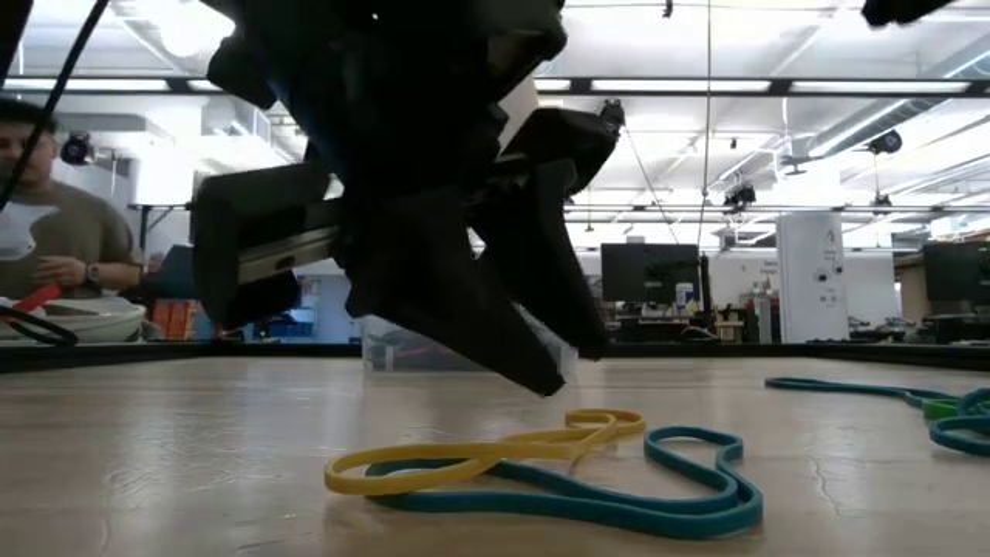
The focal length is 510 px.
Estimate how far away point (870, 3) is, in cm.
20.7
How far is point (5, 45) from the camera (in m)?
0.364
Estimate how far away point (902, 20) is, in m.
0.197
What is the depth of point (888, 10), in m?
0.208
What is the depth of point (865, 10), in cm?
20.9
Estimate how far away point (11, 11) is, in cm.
35.9
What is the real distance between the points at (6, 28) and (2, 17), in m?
0.007
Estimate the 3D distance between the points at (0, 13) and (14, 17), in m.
0.008
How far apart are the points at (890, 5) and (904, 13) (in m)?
0.006
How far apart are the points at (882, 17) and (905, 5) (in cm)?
1.5
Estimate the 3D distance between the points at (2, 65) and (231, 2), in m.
0.263
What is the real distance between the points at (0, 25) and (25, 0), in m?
0.025
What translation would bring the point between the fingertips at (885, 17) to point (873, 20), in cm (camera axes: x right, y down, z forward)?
-0.1, -0.1, 0.5
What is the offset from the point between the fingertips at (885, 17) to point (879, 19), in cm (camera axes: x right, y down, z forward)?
0.1, -0.2, 0.5
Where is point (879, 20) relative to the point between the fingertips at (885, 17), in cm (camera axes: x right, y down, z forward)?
0.1, -0.1, 0.5
